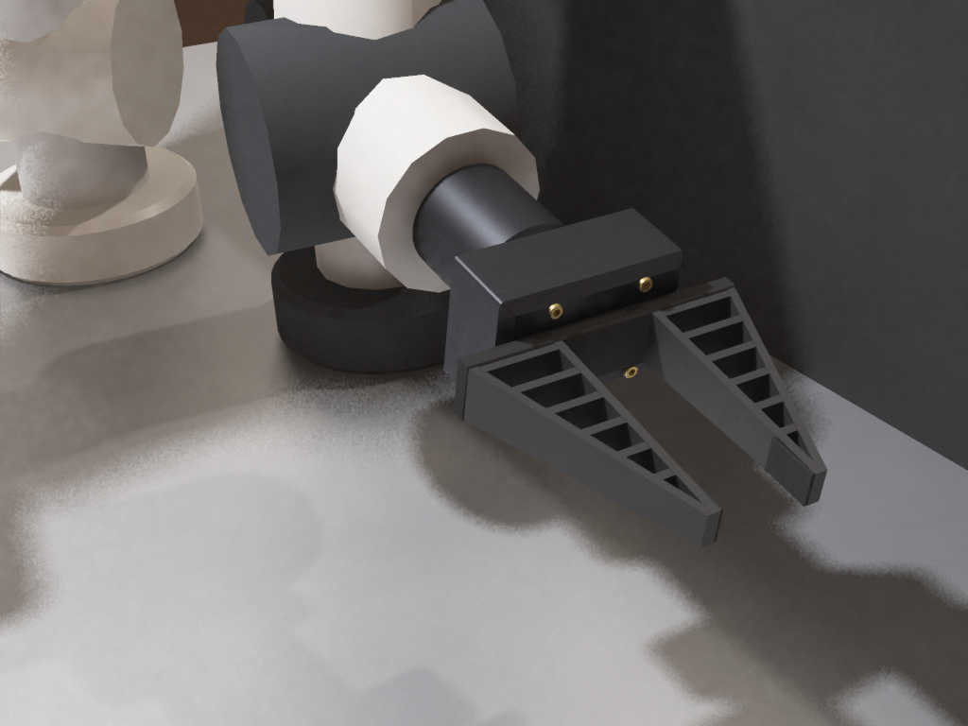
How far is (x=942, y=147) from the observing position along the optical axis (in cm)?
63.6

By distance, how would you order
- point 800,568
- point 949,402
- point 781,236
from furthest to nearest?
point 781,236 > point 949,402 > point 800,568

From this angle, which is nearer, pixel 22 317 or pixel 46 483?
pixel 46 483

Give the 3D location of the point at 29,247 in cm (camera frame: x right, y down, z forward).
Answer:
(-23.8, -6.1, 86.4)

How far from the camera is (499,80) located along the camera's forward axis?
1.942 ft

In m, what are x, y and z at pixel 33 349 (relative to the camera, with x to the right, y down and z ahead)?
(-0.223, -0.007, 0.818)

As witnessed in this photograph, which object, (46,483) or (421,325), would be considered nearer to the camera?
(46,483)

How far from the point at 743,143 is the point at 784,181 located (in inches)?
1.14

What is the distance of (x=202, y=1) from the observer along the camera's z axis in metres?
3.735

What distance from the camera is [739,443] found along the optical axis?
1.632 feet

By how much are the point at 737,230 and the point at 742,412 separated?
0.934 feet

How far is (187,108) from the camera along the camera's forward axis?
43.01 inches

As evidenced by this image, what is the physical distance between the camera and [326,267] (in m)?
0.785

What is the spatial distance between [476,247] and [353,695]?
0.169m

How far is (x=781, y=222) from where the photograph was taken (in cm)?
73.4

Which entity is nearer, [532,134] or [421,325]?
[421,325]

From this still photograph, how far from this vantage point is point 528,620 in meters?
0.615

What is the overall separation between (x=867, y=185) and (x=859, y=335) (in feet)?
0.230

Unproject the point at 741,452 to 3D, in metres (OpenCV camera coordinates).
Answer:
(0.110, 0.038, 0.704)

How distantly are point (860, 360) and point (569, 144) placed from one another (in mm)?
218

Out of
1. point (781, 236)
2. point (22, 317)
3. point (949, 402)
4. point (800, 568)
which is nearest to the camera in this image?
point (800, 568)

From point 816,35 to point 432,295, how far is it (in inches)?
8.33

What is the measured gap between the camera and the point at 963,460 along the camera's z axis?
683 millimetres
